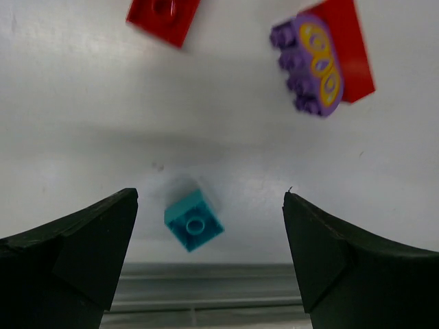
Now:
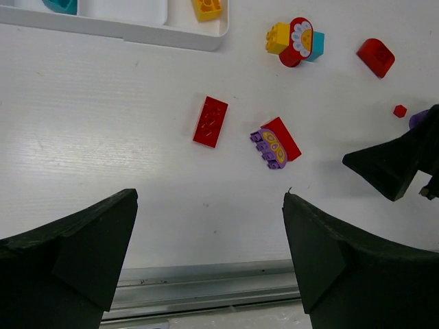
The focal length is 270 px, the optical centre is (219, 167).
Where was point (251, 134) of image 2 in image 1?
[273, 28]
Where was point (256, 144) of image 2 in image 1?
[280, 53]
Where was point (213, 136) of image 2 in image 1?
[179, 19]
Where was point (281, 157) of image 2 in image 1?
[330, 94]
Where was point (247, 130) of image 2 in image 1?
[267, 14]
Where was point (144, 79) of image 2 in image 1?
out of view
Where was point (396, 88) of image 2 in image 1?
out of view
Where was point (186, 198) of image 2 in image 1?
[119, 150]
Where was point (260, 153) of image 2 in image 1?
[286, 75]
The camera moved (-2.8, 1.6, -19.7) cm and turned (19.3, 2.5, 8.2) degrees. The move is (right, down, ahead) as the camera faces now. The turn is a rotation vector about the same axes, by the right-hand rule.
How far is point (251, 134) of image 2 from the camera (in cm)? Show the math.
Match in image 1: (273, 28)
Lens distortion: small
With the camera's turn undone = (273, 28) rotated by (-19.3, -2.5, -8.2) degrees = (244, 125)
Parallax in y = 125 − 134 = -9 px, too small to triangulate
Estimated depth ≈ 39.0 cm
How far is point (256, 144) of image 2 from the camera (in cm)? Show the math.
Match in image 1: (280, 53)
Lens distortion: small
With the camera's turn undone = (280, 53) rotated by (-19.3, -2.5, -8.2) degrees = (254, 144)
Parallax in x = 254 − 256 = -2 px, too small to triangulate
Estimated depth ≈ 39.6 cm
